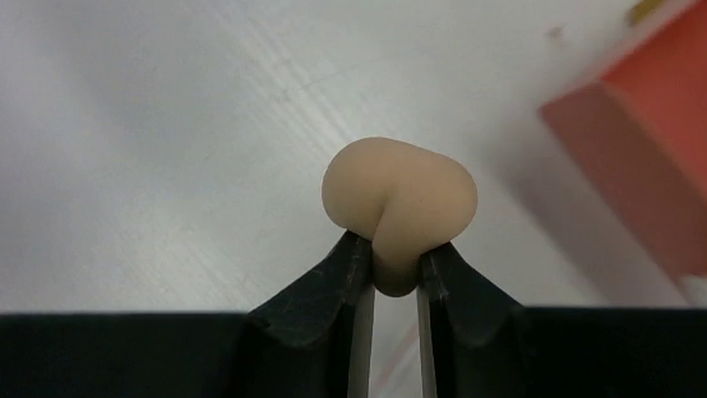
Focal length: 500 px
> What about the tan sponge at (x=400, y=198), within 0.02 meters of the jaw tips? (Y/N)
N.
